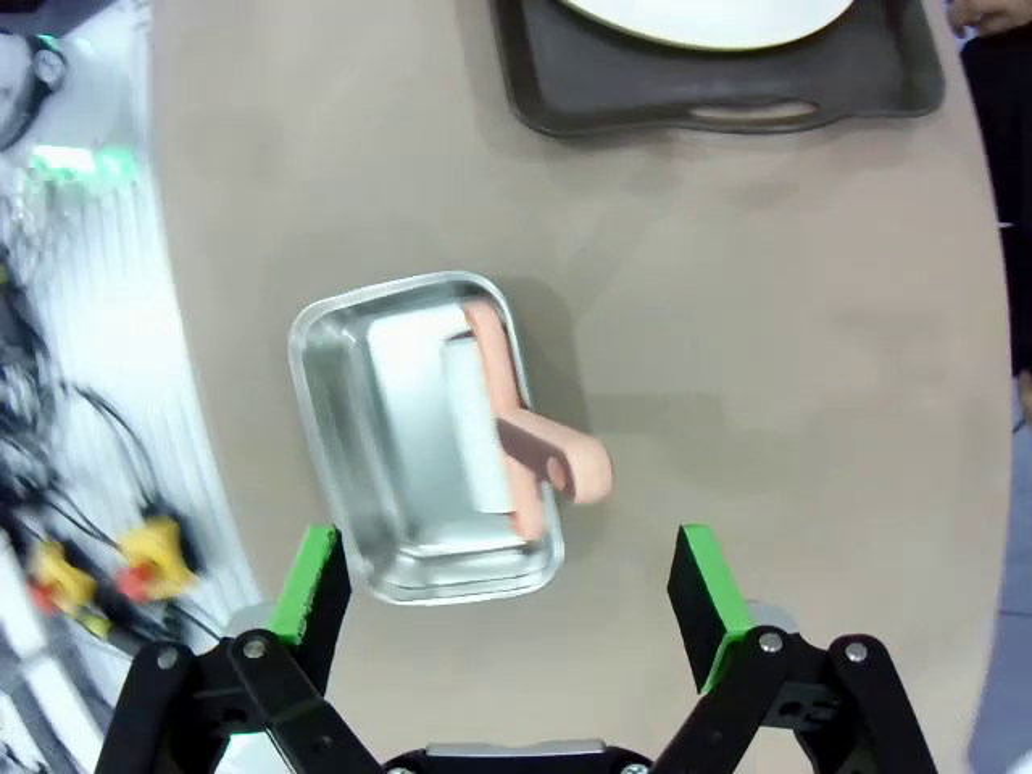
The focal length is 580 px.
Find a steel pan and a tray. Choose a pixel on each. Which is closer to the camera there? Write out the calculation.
Steel pan: at (421, 437), depth ≈ 37.6 cm
Tray: at (710, 97), depth ≈ 31.0 cm
Compare the depths: 31.0 < 37.6
Closer: tray
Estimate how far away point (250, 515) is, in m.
0.41
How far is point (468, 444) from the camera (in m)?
0.33
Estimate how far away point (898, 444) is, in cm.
34.3
